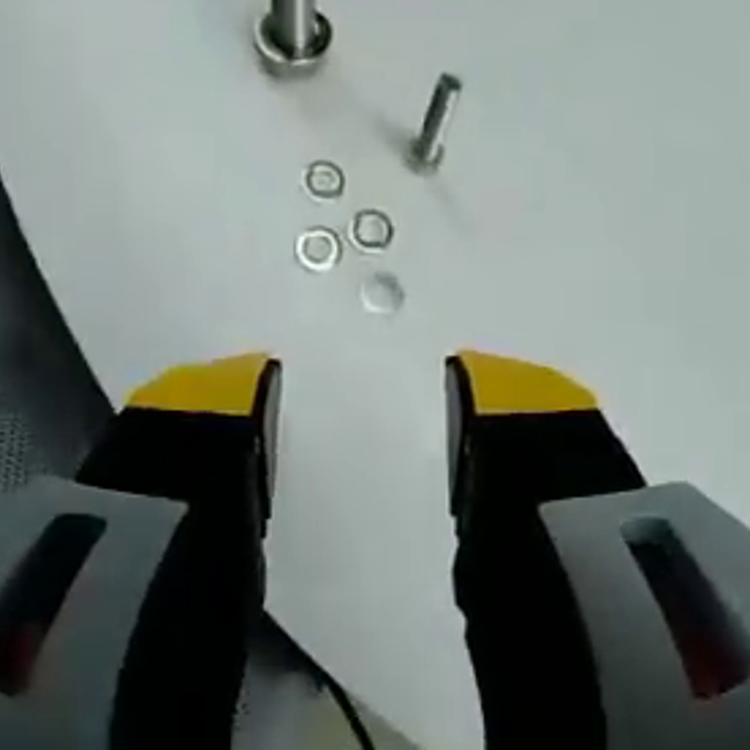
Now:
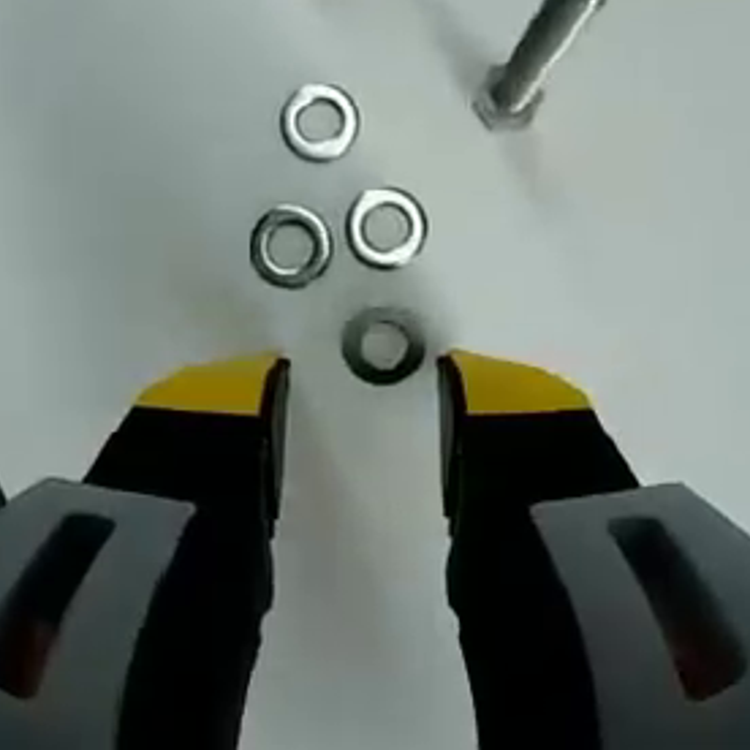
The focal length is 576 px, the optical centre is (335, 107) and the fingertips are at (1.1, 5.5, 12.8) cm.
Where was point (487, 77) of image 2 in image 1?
[410, 147]
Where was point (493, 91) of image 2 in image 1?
[414, 150]
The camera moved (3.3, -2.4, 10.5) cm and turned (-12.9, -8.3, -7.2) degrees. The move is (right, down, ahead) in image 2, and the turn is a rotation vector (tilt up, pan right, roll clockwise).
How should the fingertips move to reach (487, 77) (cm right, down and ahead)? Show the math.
Match in image 1: (410, 147)
Lens distortion: too large to triangulate
Depth ~ 14.7 cm
Right of the camera = (x - centre x) * depth / focal length = (487 - 335) * 14.7 / 576 = 3.9 cm
Down from the camera = (y - centre y) * depth / focal length = (77 - 107) * 14.7 / 576 = -0.8 cm
Offset = (right, down, depth) - fingertips = (3.9, -0.8, 14.7) - (1.1, 5.5, 12.8) = (2.8, -6.3, 1.9) cm
Between the fingers? no
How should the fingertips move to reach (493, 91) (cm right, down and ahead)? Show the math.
Match in image 1: (414, 150)
Lens distortion: too large to triangulate
Depth ~ 14.2 cm
Right of the camera = (x - centre x) * depth / focal length = (493 - 335) * 14.2 / 576 = 3.9 cm
Down from the camera = (y - centre y) * depth / focal length = (91 - 107) * 14.2 / 576 = -0.4 cm
Offset = (right, down, depth) - fingertips = (3.9, -0.4, 14.2) - (1.1, 5.5, 12.8) = (2.8, -5.9, 1.4) cm
Between the fingers? no
